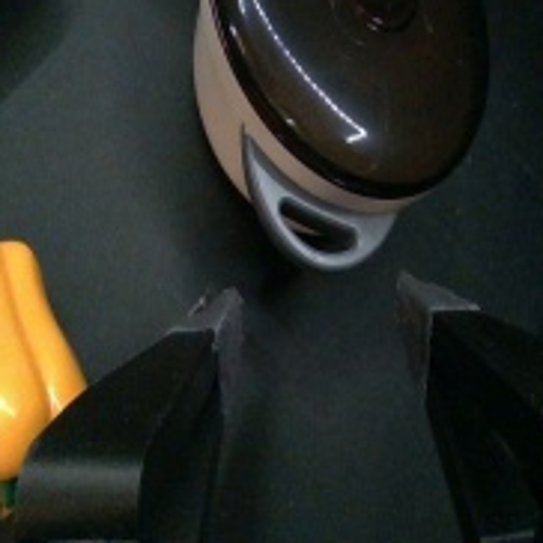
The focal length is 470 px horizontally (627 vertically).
Depth estimate for point [105, 401], please. Use mm. Roughly is fine.
88mm

Find the depth of point [150, 258]. Use mm. Roughly is fine.
186mm

How far away from the viewer does point [40, 299] sit in mm? Roughly is fine.
145mm

